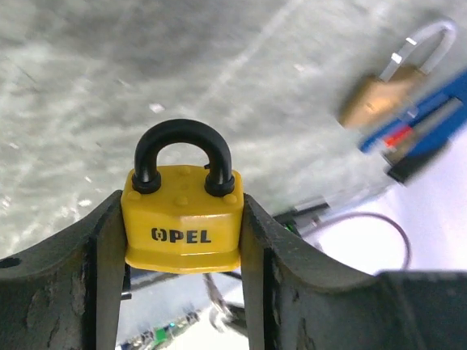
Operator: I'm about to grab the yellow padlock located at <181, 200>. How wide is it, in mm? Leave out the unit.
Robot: 43
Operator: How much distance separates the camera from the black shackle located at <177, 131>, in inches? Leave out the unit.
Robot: 4.4
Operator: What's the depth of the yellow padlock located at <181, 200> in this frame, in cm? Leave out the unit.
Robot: 12.2
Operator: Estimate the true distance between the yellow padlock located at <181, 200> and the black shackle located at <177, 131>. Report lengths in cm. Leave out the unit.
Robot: 2.6
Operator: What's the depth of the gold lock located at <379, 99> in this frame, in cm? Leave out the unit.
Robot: 28.5
